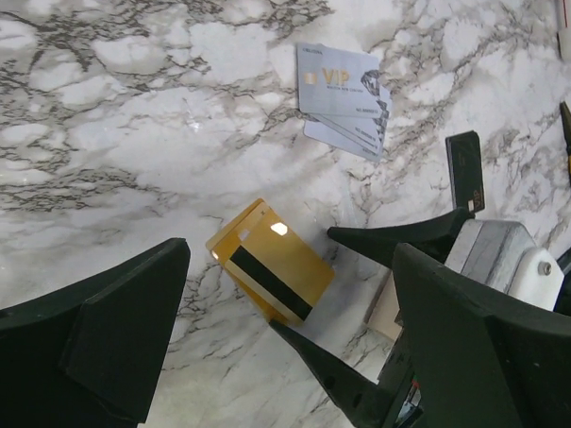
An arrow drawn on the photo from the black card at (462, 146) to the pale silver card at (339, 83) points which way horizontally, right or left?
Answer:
left
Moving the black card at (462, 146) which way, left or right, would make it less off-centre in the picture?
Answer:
left
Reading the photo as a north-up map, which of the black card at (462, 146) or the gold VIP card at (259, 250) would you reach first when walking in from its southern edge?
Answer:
the gold VIP card
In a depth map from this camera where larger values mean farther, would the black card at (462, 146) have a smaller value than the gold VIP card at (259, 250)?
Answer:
no
